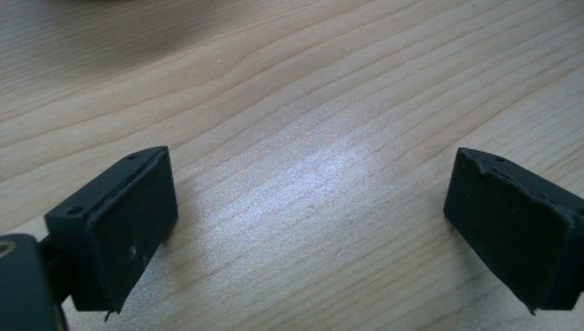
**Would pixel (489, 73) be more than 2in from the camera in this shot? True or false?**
True

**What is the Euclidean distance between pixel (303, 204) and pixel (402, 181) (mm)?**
35mm

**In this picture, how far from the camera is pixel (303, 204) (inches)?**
3.9in

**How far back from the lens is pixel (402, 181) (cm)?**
10.2cm

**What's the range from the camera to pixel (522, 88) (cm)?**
11.8cm

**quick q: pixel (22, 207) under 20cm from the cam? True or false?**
True

